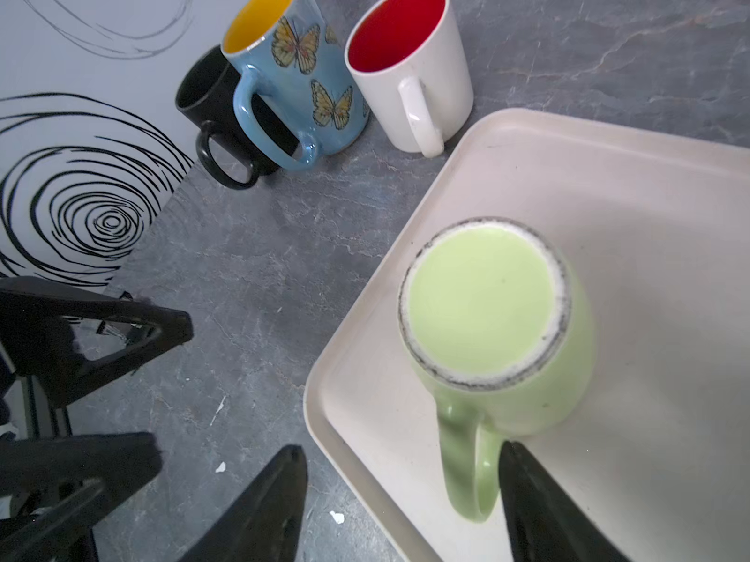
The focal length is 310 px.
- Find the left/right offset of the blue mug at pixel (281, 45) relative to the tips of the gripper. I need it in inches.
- Left: 3.7 inches
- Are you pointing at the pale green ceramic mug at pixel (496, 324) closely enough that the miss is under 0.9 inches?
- Nope
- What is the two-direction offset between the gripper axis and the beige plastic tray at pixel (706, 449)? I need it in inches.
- Right: 5.4 inches, then down: 1.6 inches
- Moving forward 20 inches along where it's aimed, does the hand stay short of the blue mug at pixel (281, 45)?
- Nope
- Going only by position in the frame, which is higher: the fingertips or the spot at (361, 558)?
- The fingertips
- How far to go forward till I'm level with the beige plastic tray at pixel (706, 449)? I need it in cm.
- 3.4 centimetres
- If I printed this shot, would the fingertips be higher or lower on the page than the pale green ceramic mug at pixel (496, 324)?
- Lower
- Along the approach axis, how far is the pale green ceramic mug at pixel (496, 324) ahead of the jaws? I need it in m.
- 0.021 metres
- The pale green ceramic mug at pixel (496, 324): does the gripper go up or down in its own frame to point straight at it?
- Up
